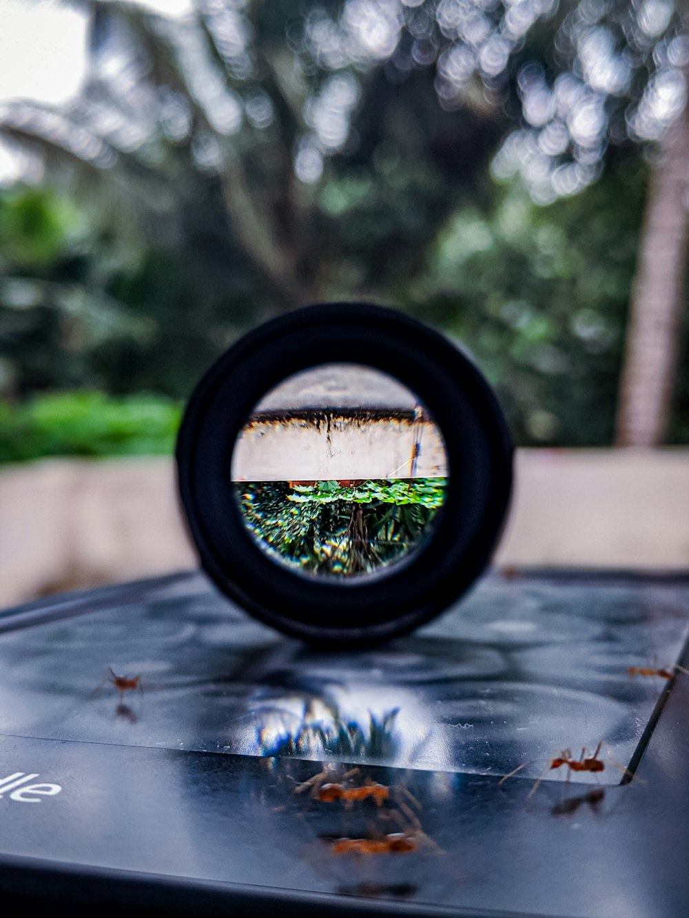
The black camera lens at (x=343, y=474) has a width of 38 millimeters.
The lens glass element at (x=339, y=472) is approximately 24 millimeters in width.
The estimated width of the black lens rim at (x=452, y=520) is 38 millimeters.
The actual distance between the black lens rim at (x=452, y=520) and the black camera lens at (x=343, y=474) is close to 14 millimeters.
